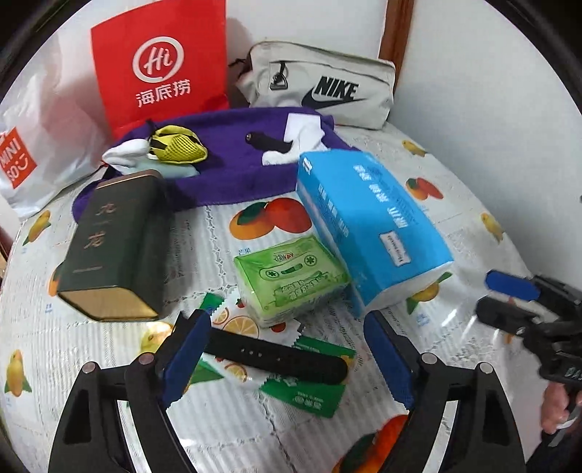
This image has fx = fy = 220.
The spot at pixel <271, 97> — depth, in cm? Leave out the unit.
33.8

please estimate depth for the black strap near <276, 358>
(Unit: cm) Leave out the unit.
13.7

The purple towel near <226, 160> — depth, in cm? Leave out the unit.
27.9

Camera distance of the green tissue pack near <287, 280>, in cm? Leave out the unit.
15.4

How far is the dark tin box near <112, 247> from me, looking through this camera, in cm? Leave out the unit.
11.8

